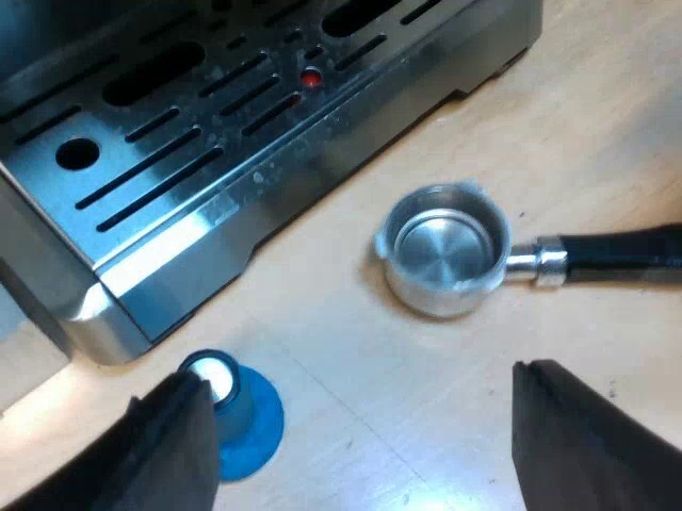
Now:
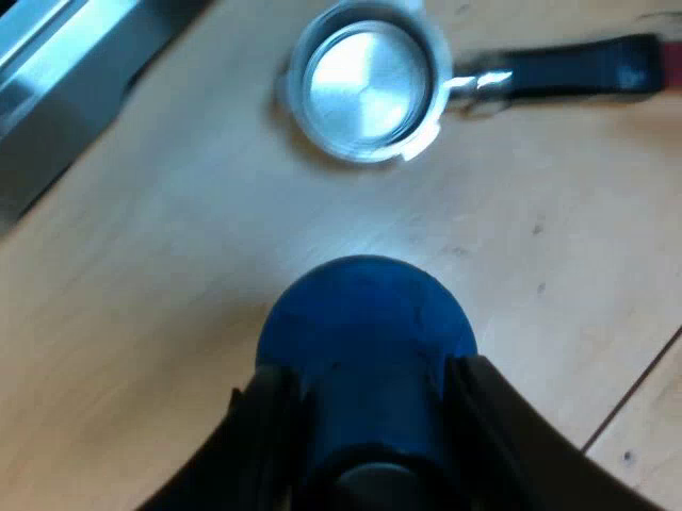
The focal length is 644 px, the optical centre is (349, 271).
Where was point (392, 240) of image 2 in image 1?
[470, 391]
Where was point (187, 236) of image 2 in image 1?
[283, 376]
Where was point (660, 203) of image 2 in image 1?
out of view
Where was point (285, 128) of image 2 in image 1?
[374, 291]
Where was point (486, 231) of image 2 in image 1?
hidden
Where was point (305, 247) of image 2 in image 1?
[388, 392]
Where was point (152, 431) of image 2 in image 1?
out of view
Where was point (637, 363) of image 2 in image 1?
out of view
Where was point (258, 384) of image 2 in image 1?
on the gripper
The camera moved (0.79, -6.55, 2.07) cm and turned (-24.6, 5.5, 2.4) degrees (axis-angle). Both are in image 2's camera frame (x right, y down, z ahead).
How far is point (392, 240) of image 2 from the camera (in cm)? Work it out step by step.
Match in image 1: (470, 391)
Lens distortion: small
Corrected for the turn = (470, 391) rotated by (24.6, -5.5, -2.4) degrees = (406, 106)
Disparity in y = 106 − 240 = -134 px
Pixels from centre = 106 − 271 = -165 px
Depth = (focal length × move down − pixels from centre × move ahead) / disparity = (644 × (-6.55) − (-165) × 2.07) / (-134) = (-4218.2 − (-341.55)) / (-134) = -3876.65 / (-134) = 28.9 cm
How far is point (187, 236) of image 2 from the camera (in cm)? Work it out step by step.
Match in image 1: (283, 376)
Lens distortion: small
Corrected for the turn = (283, 376) rotated by (24.6, -5.5, -2.4) degrees = (215, 98)
Disparity in y = 98 − 236 = -138 px
Pixels from centre = 98 − 271 = -173 px
Depth = (focal length × move down − pixels from centre × move ahead) / disparity = (644 × (-6.55) − (-173) × 2.07) / (-138) = (-4218.2 − (-358.11)) / (-138) = -3860.09 / (-138) = 28.0 cm
